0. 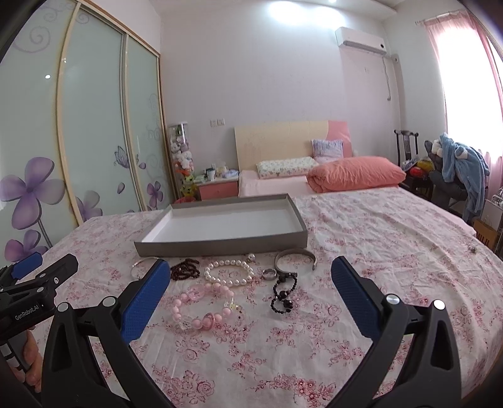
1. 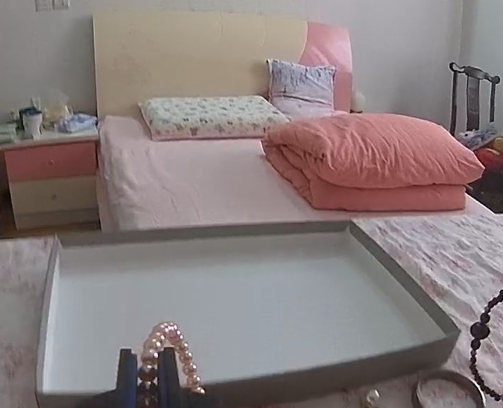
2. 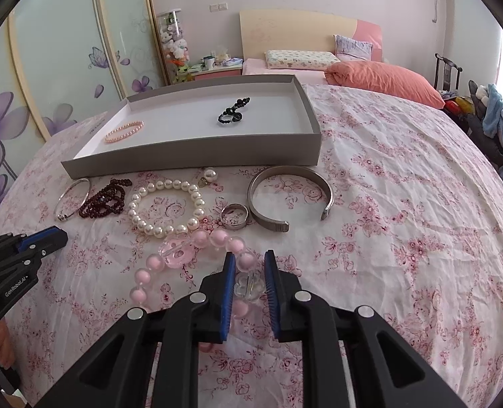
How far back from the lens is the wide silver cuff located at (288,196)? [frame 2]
0.5 feet.
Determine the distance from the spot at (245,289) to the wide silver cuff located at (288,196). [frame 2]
0.3 feet.
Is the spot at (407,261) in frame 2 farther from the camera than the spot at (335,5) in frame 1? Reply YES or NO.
NO.
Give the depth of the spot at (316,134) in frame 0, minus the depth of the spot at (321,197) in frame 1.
2.8 feet.
